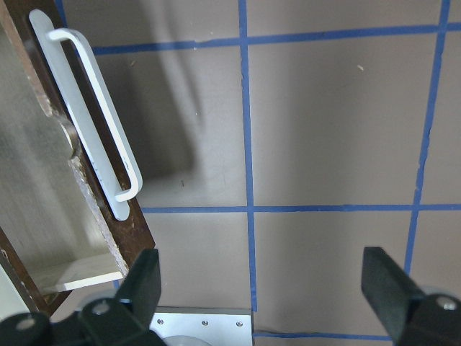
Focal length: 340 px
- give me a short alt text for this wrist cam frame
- Gripper above blue-lined tiles beside a white handle
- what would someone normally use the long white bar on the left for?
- It's a handle, normally gripped to pull something open or shut.
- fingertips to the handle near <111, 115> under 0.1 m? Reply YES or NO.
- NO
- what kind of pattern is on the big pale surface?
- It has a grid of blue lines dividing it into rectangular tiles.
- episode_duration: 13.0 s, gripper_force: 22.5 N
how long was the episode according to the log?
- The episode lasted 13.0 s.
